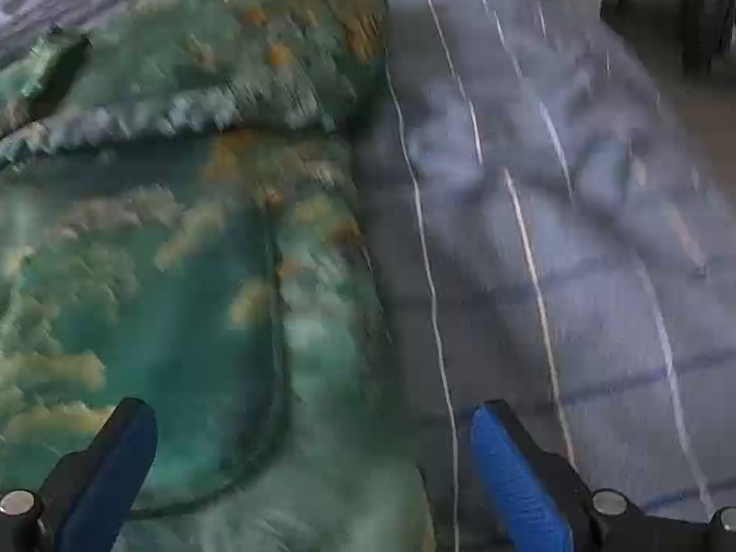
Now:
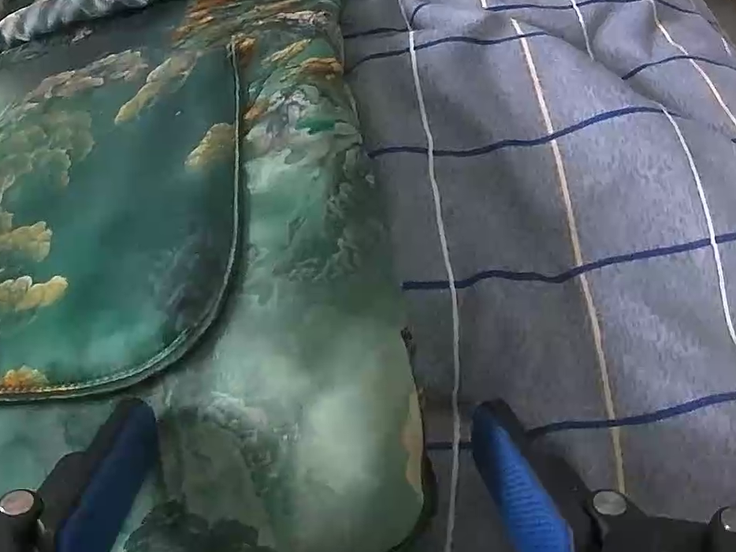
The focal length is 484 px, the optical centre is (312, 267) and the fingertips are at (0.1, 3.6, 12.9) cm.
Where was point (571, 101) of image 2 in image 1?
[554, 251]
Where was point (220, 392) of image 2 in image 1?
[271, 509]
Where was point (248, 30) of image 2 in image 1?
[272, 180]
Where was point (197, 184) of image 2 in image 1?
[241, 337]
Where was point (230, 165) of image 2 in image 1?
[268, 319]
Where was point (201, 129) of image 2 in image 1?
[238, 281]
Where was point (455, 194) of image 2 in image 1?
[454, 340]
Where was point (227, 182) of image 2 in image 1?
[268, 336]
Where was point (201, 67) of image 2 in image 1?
[233, 218]
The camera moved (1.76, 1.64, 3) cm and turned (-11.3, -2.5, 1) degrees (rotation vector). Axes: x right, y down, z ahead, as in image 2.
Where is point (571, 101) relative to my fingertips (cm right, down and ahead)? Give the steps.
Match in image 1: (554, 251)
Lens distortion: too large to triangulate
Estimated depth ≈ 15.9 cm
Right of the camera ≈ 10.0 cm
Down from the camera ≈ -6.4 cm
Offset = (right, down, depth) − fingertips = (10.0, -6.4, 15.9) − (0.1, 3.6, 12.9) = (9.9, -10.0, 3.0) cm
Between the fingers? no
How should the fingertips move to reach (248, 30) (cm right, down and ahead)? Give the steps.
Match in image 1: (272, 180)
Lens distortion: too large to triangulate
Estimated depth ≈ 19.1 cm
Right of the camera ≈ -2.8 cm
Down from the camera ≈ -10.3 cm
Offset = (right, down, depth) − fingertips = (-2.8, -10.3, 19.1) − (0.1, 3.6, 12.9) = (-2.9, -13.9, 6.2) cm
Between the fingers? no
